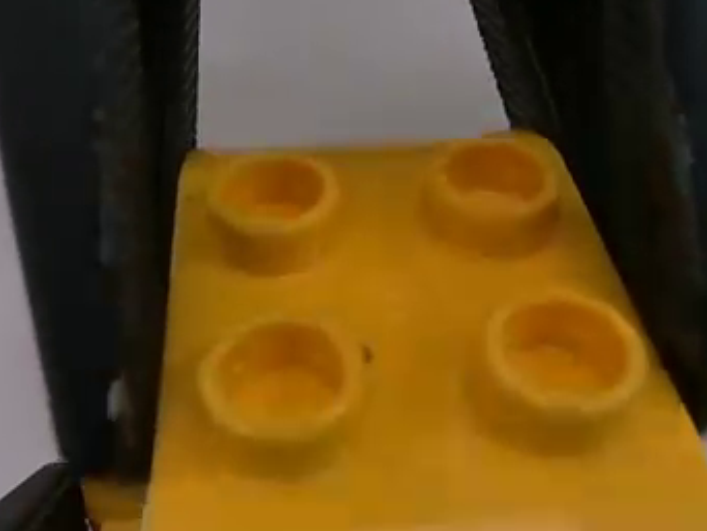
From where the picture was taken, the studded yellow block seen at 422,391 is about 0.051m away.
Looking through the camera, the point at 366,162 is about 0.066m away.
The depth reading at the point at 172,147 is 0.071m.
